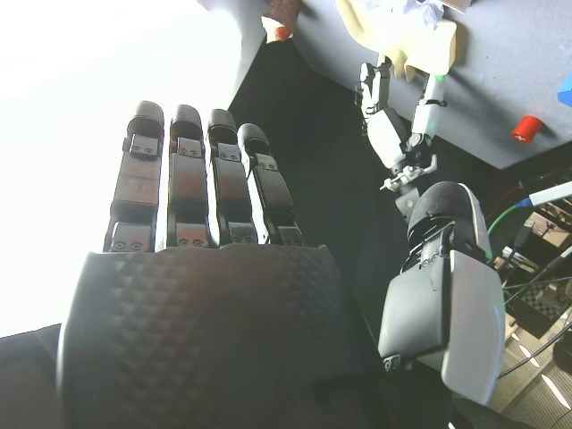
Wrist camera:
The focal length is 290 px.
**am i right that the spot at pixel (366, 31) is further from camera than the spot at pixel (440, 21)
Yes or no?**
Yes.

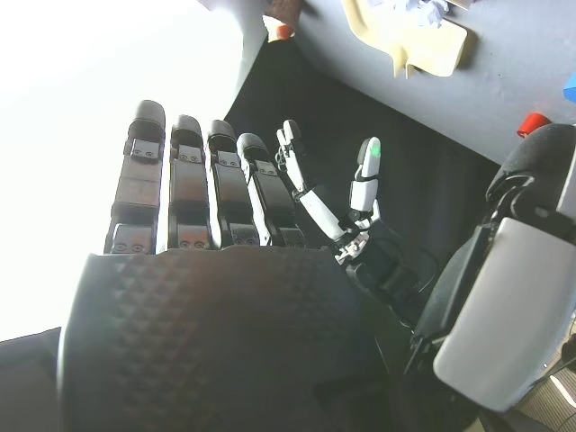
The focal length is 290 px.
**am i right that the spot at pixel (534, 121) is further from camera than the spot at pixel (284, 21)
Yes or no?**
No.

